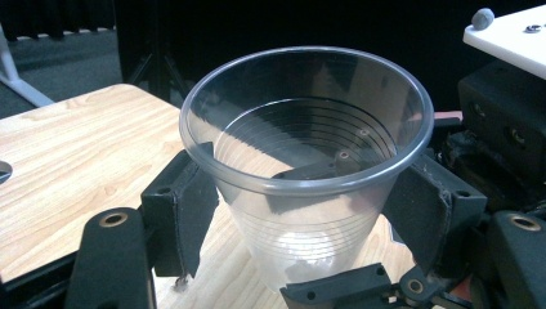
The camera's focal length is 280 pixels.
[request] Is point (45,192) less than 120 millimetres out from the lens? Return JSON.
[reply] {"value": false}
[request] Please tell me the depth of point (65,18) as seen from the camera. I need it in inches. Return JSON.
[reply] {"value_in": 74.4}
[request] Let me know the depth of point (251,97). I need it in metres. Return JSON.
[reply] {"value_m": 0.124}
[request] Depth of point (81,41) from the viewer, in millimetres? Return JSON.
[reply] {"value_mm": 1959}
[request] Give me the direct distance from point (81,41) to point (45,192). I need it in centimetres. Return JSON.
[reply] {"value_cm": 217.5}
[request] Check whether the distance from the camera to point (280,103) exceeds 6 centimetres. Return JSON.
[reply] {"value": true}
